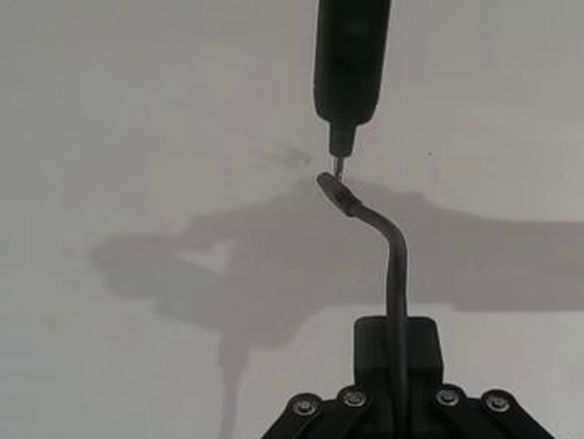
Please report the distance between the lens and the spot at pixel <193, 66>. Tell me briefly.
Along the camera's viewing axis, the spot at pixel <193, 66> is 50.6 cm out.

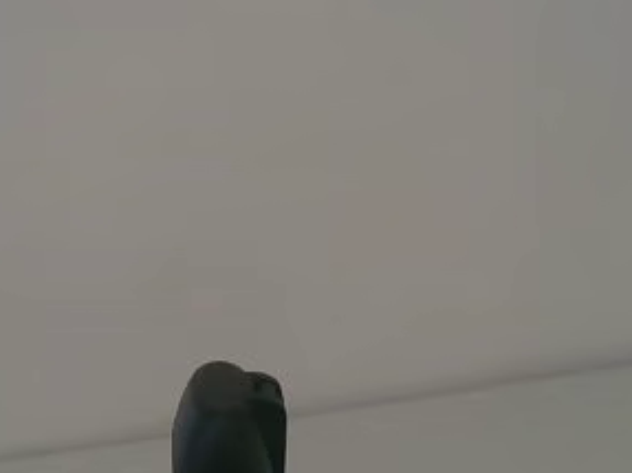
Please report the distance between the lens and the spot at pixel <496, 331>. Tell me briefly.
Along the camera's viewing axis, the spot at pixel <496, 331> is 57.0 cm out.

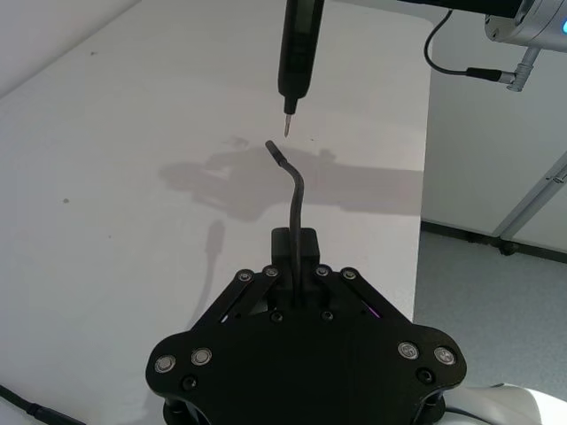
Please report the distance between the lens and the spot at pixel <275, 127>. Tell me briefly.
Along the camera's viewing axis, the spot at pixel <275, 127> is 44.1 cm out.

